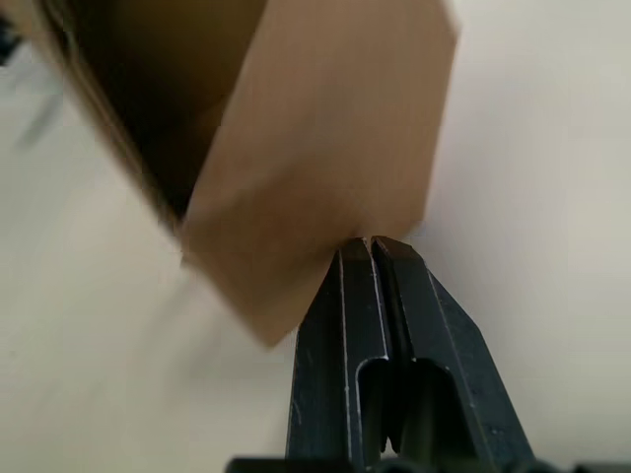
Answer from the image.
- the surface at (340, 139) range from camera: 7.6 centimetres
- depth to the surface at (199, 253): 6.6 centimetres
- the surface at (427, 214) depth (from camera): 11.5 centimetres
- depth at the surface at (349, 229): 9.2 centimetres
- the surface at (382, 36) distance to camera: 7.4 centimetres
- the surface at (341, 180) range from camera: 8.1 centimetres
